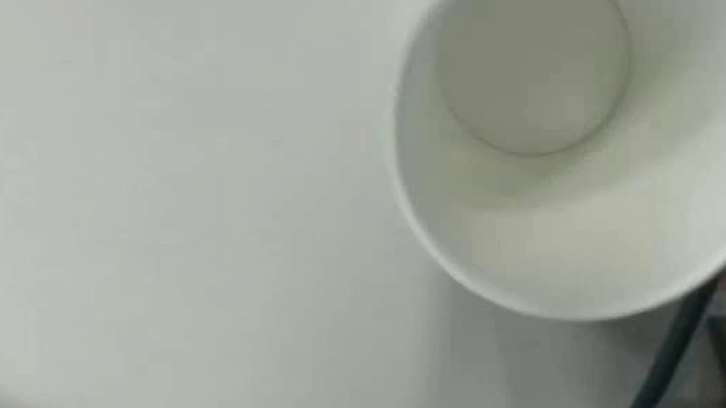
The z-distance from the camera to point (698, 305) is 34.1 centimeters.
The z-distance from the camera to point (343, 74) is 32.6 centimeters.
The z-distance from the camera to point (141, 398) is 36.9 centimeters.
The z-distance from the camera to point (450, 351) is 36.8 centimeters.
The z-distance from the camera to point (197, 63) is 32.3 centimeters.
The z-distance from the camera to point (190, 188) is 33.8 centimeters.
